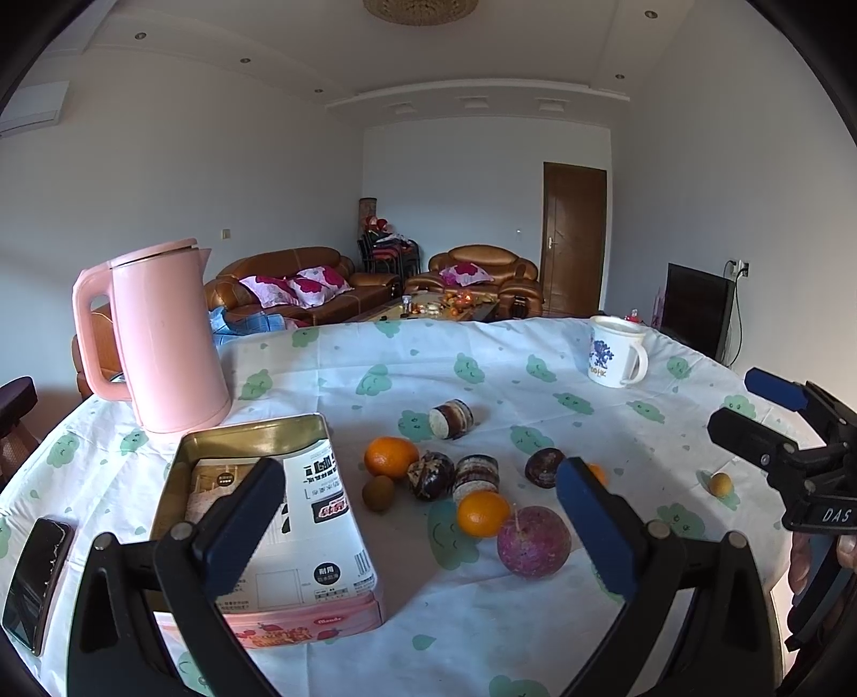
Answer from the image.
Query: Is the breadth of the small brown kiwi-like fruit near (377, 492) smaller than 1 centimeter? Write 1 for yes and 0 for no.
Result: 0
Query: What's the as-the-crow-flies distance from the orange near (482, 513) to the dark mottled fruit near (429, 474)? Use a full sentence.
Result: Measured in 3D, the distance from the orange to the dark mottled fruit near (429, 474) is 5.3 centimeters.
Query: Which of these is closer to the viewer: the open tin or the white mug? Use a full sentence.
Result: Comparing the open tin with the white mug, the nearer to the camera is the open tin.
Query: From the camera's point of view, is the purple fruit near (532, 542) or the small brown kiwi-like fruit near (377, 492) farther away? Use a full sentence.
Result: Checking the small brown kiwi-like fruit near (377, 492) against the purple fruit near (532, 542), the farther from the camera turns out to be the small brown kiwi-like fruit.
